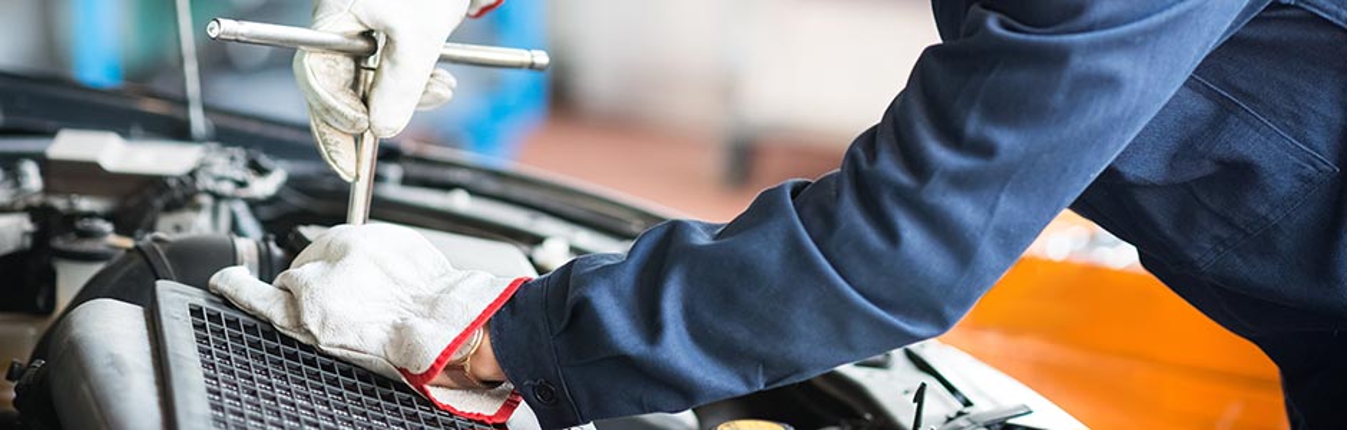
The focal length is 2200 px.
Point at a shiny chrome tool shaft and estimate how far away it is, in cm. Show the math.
Pixel: (370, 45)
Edge pixels: (207, 27), (550, 62)
Size in pixels = √((550 − 207)² + (62 − 27)²) = 345 px
Real size ≈ 24.0 cm
Depth = focal length × real size ÷ size in pixels = 2200 × 24.0 ÷ 345 = 153.0 cm
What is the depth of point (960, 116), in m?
1.365
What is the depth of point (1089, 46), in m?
1.341
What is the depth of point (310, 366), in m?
1.480
